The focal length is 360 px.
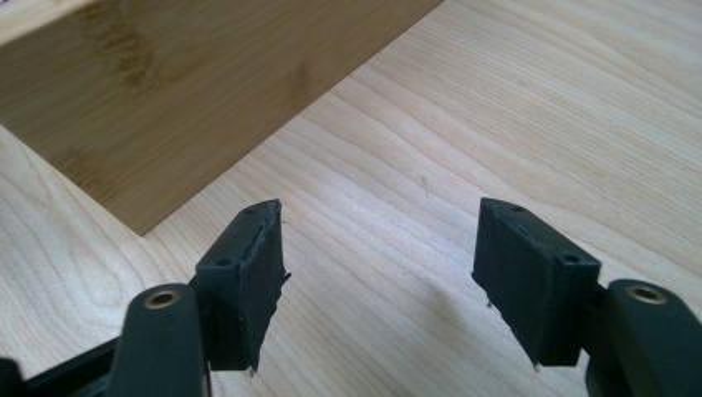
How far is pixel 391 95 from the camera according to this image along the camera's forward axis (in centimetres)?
16.6

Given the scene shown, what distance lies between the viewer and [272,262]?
0.084 metres

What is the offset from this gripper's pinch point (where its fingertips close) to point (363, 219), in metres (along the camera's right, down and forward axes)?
(-0.004, 0.001, 0.021)

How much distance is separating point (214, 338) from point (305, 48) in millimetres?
112

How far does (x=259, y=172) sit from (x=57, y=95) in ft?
0.231

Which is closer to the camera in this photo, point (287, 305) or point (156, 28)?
point (156, 28)

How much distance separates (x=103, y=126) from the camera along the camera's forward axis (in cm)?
9.5

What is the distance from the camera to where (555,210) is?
0.443 feet

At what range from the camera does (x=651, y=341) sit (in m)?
0.051

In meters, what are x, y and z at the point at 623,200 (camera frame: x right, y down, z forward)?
(0.104, 0.001, 0.137)

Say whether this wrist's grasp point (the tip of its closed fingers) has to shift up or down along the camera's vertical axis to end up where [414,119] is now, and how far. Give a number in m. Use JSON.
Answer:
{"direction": "up", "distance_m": 0.041}

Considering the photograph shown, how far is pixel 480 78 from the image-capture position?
171 mm

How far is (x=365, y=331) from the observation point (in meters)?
0.114

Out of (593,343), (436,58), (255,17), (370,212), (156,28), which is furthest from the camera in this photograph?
(436,58)

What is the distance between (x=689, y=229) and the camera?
13.1 cm

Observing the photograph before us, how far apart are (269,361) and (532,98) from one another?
0.154 m

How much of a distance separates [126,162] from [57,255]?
52mm

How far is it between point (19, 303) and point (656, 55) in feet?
0.950

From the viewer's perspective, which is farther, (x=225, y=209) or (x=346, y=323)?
(x=225, y=209)

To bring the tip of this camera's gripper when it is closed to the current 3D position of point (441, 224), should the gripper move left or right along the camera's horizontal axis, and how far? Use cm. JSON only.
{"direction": "right", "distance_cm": 2.5}

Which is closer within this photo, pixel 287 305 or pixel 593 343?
pixel 593 343

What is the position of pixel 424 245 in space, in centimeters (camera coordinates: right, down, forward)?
(2.6, 1.7, 12.8)

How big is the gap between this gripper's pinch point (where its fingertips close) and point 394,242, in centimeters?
2.0

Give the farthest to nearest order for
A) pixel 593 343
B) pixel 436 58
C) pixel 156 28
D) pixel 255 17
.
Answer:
pixel 436 58, pixel 255 17, pixel 156 28, pixel 593 343

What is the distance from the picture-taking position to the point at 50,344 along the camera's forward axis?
111 millimetres

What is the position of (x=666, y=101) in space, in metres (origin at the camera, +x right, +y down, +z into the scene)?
(0.144, -0.044, 0.163)
